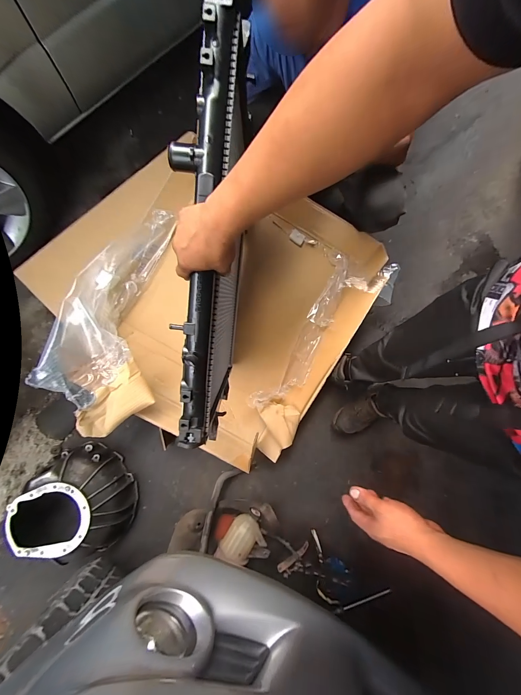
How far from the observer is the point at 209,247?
0.359 meters

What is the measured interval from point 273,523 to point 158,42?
1.901 metres

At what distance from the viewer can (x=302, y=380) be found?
3.543 ft

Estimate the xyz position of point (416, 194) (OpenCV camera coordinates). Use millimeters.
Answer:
(726, -712, 1291)

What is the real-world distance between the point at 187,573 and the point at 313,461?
74.8 centimetres

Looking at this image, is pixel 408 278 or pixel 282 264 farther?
pixel 408 278

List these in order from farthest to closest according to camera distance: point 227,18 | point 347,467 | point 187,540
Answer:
1. point 347,467
2. point 187,540
3. point 227,18

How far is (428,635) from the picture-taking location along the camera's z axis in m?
1.323

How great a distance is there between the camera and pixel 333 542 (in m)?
1.088

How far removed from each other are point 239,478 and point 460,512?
91.7 cm

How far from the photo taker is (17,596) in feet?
3.316

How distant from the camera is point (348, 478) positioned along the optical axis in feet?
3.721

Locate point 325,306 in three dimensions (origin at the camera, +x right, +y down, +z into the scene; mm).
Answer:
(249, -156, 1062)

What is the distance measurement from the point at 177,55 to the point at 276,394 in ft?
4.745

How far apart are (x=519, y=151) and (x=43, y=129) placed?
74.61 inches

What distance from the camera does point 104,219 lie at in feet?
3.466

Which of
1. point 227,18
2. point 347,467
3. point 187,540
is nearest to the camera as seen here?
point 227,18

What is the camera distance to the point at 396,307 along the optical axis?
3.968 ft

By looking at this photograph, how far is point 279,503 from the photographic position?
3.538ft

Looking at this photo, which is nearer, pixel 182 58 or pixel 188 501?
pixel 188 501

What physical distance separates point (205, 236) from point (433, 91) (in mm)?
249

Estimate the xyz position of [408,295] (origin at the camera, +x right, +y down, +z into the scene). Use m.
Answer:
(0.646, -0.228, 1.216)
